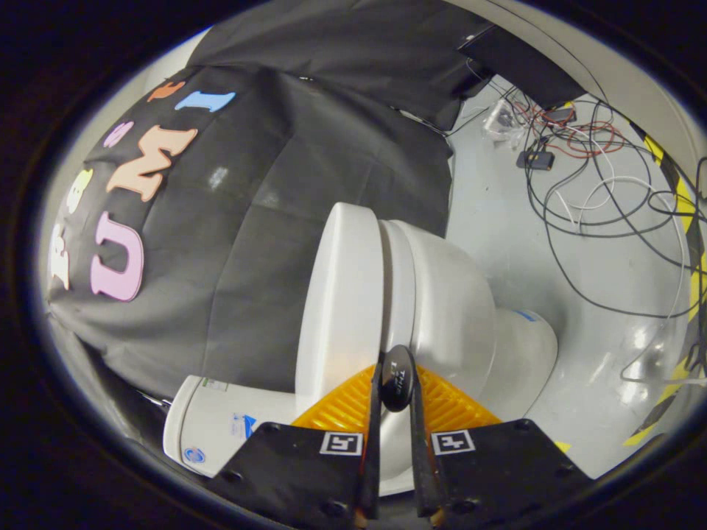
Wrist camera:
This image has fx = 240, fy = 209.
Question: Which one's further back, the spot at <546, 201> or the spot at <230, 248>?
Answer: spot at <230, 248>

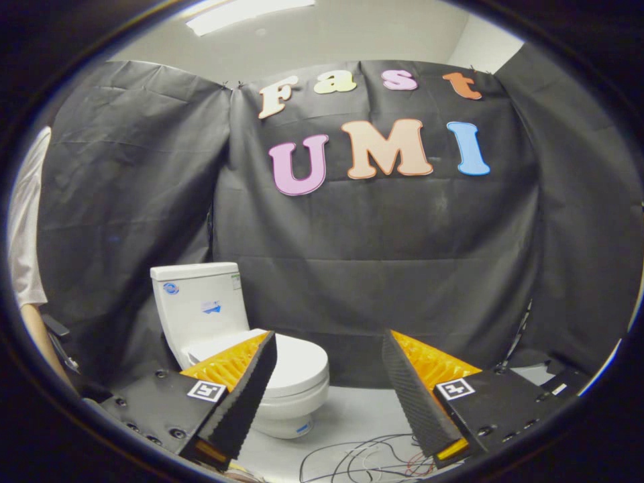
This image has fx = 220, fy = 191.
Question: Which one's further back, the spot at <341, 130> or the toilet lid near <296, 362>?
Answer: spot at <341, 130>

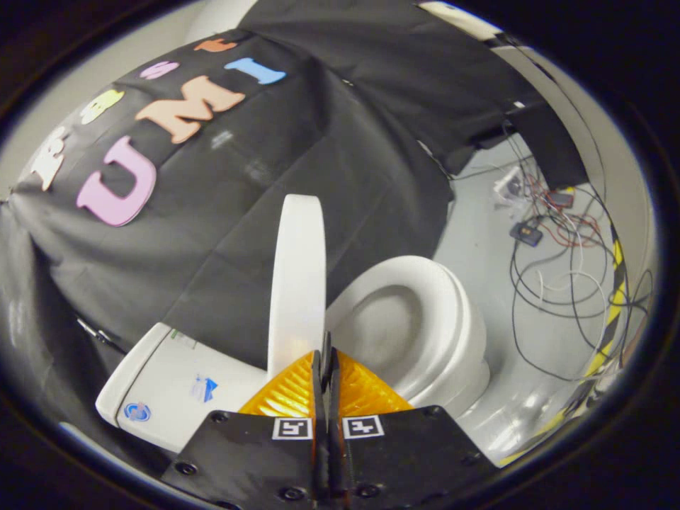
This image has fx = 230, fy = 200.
Question: Which one's further back, the spot at <343, 103> or the spot at <265, 199>?
Answer: spot at <343, 103>

